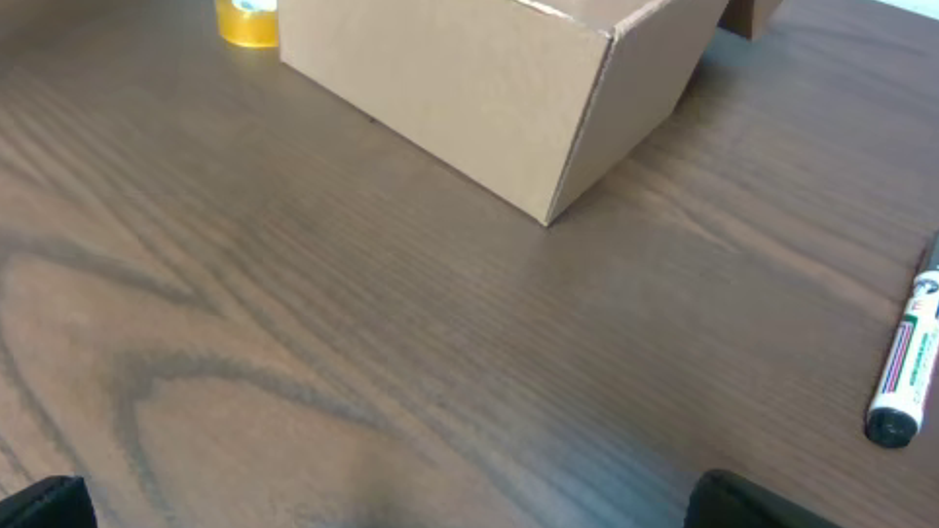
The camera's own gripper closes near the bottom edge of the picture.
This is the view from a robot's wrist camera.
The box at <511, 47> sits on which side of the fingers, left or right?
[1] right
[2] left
1
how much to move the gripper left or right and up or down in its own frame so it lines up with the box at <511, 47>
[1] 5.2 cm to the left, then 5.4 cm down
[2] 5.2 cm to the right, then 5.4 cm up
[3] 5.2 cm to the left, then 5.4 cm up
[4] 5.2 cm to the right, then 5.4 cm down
2
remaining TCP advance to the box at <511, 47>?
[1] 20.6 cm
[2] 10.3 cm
1
